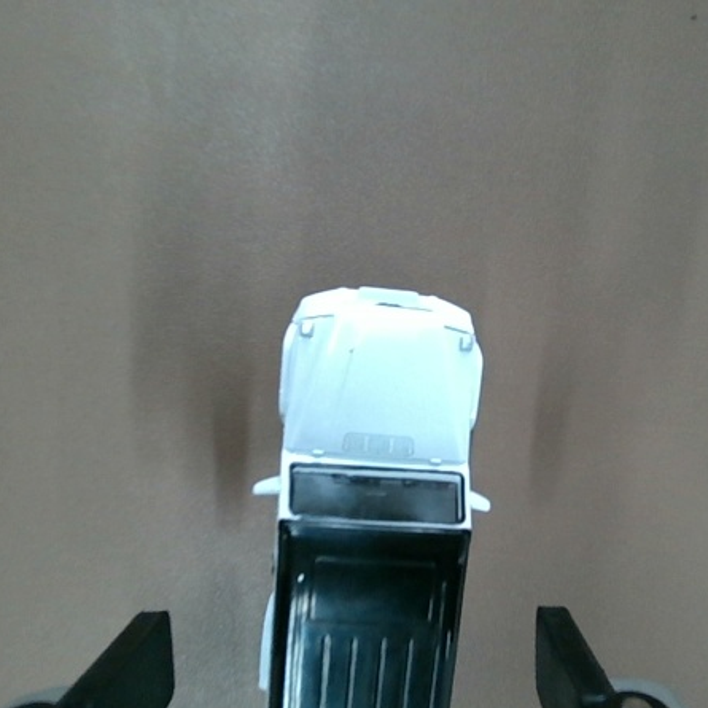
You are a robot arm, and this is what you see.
<question>Find the jeep and give the pixel. Not visible? Then just say 'N/A'.</question>
<answer>(373, 557)</answer>
